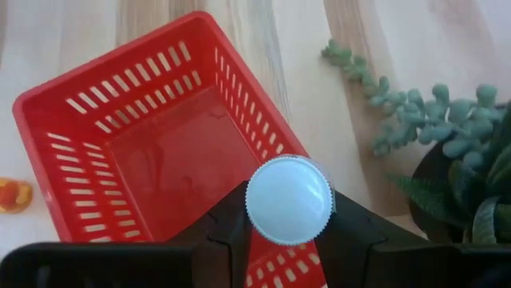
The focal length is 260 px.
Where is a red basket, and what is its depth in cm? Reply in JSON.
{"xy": [155, 126], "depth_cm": 18.5}
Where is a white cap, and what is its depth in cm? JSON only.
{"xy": [288, 200], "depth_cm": 8.3}
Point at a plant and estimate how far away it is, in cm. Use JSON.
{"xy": [474, 116], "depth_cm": 11.9}
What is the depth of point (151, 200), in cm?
17.1
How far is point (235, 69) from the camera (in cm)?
14.0
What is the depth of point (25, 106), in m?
0.131
